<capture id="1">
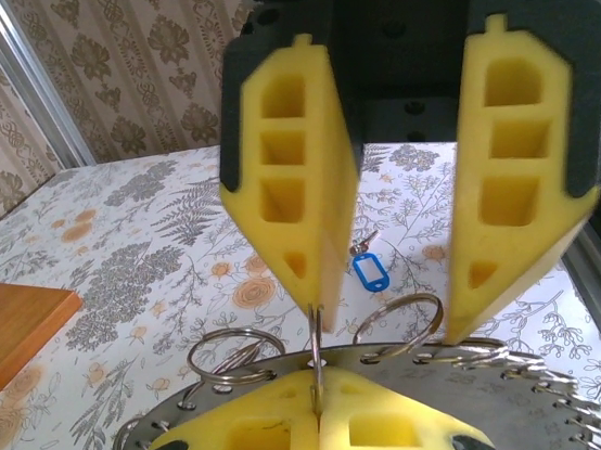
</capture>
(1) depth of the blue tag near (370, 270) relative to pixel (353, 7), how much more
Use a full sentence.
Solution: With pixel (353, 7) set to zero depth, the blue tag near (370, 270) sits at 253 millimetres.
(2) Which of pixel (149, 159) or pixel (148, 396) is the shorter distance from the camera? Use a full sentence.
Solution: Comparing pixel (149, 159) with pixel (148, 396), the nearer to the camera is pixel (148, 396).
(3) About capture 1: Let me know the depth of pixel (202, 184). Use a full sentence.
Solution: Relative to the camera, pixel (202, 184) sits at a depth of 583 millimetres.
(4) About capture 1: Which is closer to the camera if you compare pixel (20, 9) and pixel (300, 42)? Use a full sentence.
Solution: Looking at pixel (20, 9) and pixel (300, 42), what sits nearer the lens is pixel (300, 42).
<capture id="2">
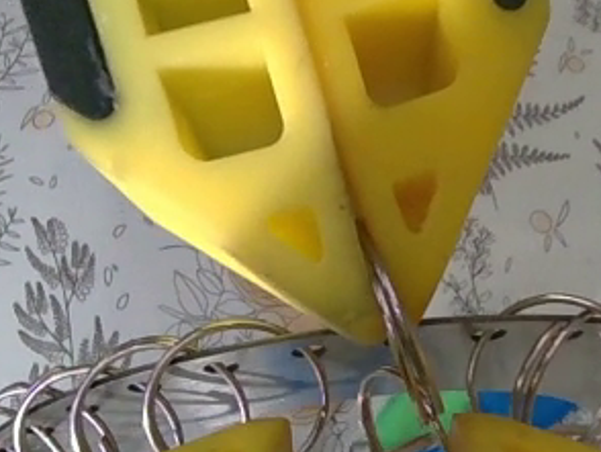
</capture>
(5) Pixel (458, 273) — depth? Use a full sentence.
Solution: The estimated depth of pixel (458, 273) from the camera is 269 millimetres.
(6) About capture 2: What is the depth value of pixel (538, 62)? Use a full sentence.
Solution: From the look of it, pixel (538, 62) is 307 millimetres from the camera.
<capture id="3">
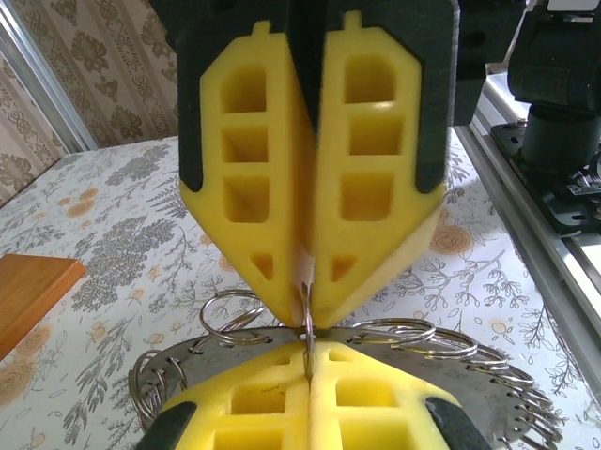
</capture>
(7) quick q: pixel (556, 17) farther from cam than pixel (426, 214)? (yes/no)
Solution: Yes.
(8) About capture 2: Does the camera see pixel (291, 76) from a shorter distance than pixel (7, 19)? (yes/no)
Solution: Yes.
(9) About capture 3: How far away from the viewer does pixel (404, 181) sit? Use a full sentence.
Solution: Seen from the camera, pixel (404, 181) lies at a depth of 72 millimetres.
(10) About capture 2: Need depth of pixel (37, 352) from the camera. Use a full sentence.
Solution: Measured from the camera, pixel (37, 352) is 254 millimetres away.
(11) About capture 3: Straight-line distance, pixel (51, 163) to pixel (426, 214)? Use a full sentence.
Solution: distance from pixel (51, 163) to pixel (426, 214) is roughly 824 millimetres
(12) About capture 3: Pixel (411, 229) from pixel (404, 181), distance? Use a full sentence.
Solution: The actual distance between pixel (411, 229) and pixel (404, 181) is close to 10 millimetres.
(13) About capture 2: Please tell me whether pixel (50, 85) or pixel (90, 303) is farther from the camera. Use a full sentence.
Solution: Of pixel (50, 85) and pixel (90, 303), the more remote from the camera is pixel (90, 303).
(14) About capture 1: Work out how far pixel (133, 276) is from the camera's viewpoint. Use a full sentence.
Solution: Relative to the camera, pixel (133, 276) sits at a depth of 441 millimetres.
